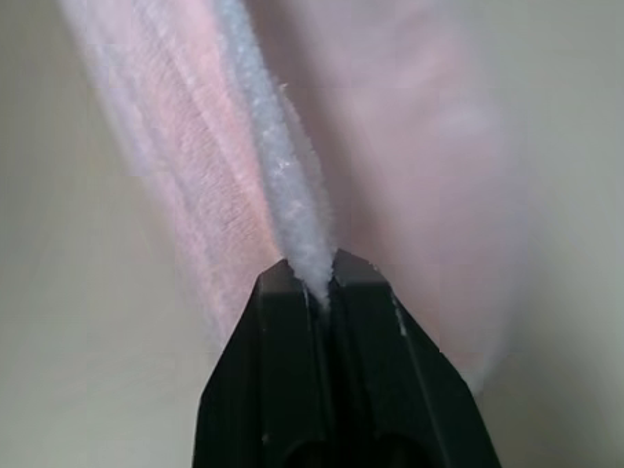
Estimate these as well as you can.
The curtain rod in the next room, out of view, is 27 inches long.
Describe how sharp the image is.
Rather soft, with blurry areas.
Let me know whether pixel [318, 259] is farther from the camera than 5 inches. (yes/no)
no
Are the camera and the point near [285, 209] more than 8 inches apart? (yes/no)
no
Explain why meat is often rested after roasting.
Resting lets the juices settle back into the meat, so less is lost when it's carved.
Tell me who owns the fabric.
Can't tell from the photo.
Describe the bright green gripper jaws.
The gripper jaws are black, not bright green.
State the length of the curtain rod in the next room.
The curtain rod is 27 inches long.
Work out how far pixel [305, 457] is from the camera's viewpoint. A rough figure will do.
Relative to the camera, pixel [305, 457] sits at a depth of 2 inches.
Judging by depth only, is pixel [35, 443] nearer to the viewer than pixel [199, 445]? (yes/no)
no
